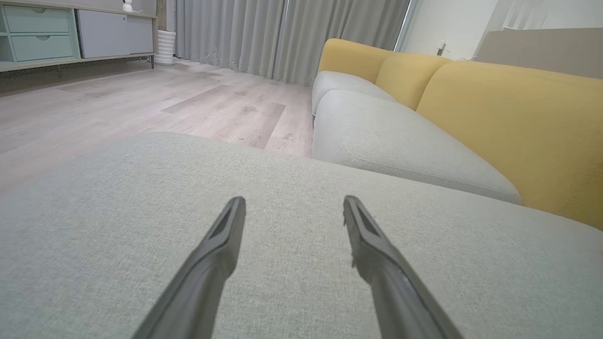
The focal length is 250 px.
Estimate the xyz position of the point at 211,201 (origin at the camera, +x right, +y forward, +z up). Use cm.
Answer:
(-10.8, 29.0, -3.9)

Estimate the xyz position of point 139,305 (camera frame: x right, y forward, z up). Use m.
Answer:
(-0.123, 0.174, -0.104)

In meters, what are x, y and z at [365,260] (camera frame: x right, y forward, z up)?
(0.021, 0.082, -0.031)

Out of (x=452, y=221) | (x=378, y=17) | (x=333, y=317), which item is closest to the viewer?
(x=333, y=317)

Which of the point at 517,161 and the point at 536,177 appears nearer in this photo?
the point at 536,177

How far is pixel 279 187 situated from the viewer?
346 millimetres

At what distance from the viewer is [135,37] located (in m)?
2.217

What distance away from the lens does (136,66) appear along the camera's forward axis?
8.344 feet

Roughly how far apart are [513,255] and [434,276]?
15.1cm

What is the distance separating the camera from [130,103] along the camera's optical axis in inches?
62.11

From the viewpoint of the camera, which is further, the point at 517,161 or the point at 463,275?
the point at 517,161

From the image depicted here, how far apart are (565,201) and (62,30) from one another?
8.602 ft

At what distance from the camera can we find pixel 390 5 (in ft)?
10.689

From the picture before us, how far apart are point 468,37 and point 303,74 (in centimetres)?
220.8

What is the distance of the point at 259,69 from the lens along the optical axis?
3622mm

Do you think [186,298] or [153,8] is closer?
[186,298]

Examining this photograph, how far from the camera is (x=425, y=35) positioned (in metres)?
2.542

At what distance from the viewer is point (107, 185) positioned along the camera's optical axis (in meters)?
0.288

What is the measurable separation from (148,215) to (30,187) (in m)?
0.164

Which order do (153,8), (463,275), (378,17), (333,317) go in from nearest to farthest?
(333,317)
(463,275)
(153,8)
(378,17)

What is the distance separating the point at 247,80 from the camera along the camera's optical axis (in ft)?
10.243

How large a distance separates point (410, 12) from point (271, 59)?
1.869m

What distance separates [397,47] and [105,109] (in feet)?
10.885
